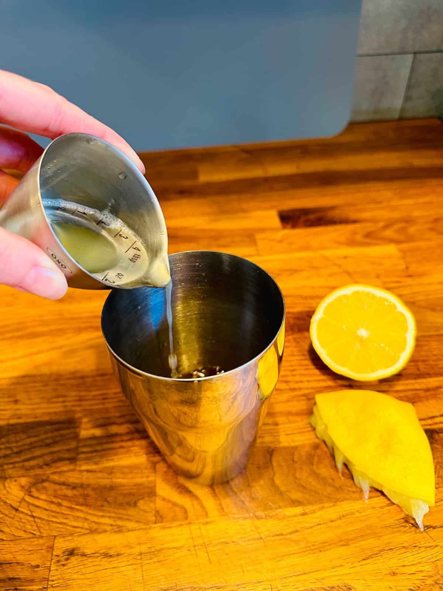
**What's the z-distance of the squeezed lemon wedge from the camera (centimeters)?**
Around 32.0 cm

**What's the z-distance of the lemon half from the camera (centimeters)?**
Around 36.7 cm

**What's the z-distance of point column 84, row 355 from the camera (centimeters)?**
Around 38.9 cm

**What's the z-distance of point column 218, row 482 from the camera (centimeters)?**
Around 33.2 cm

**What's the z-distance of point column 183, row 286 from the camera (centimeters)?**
Around 35.0 cm

